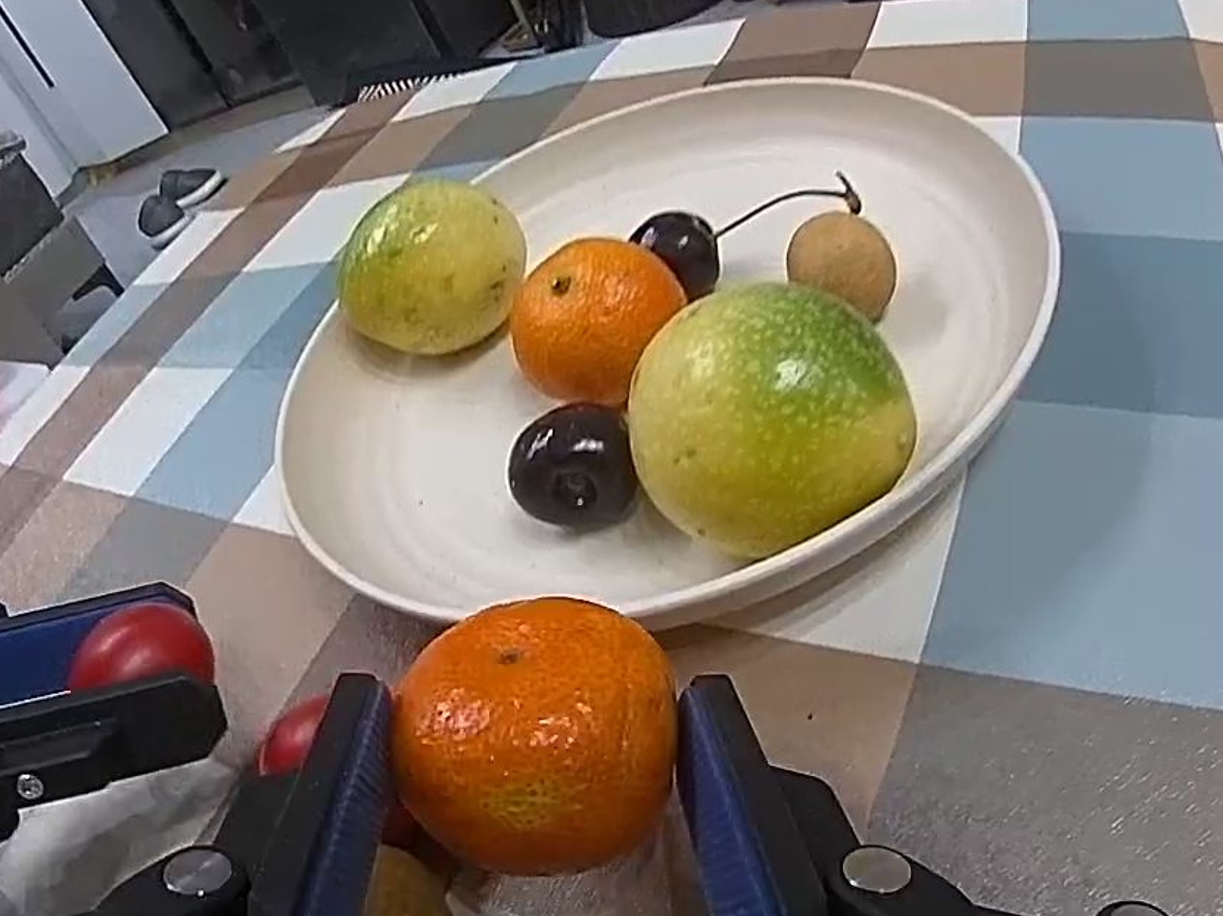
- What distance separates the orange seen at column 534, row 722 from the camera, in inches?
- 4.2 inches
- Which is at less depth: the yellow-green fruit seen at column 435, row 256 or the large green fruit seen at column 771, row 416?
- The large green fruit
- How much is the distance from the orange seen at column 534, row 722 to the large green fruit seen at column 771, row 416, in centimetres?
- 6.3 centimetres
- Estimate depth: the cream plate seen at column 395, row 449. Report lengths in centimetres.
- 24.1 centimetres
